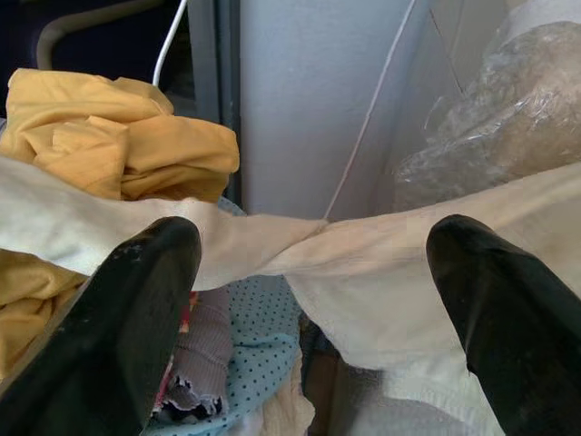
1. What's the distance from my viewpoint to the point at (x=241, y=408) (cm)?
about 22.7 cm
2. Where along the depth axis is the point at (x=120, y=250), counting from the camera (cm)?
about 7.6 cm
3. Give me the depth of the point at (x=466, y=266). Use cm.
about 8.3 cm
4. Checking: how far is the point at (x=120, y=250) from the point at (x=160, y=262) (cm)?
about 0.9 cm
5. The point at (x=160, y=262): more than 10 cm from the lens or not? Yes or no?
no
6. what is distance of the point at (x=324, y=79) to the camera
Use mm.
about 761 mm
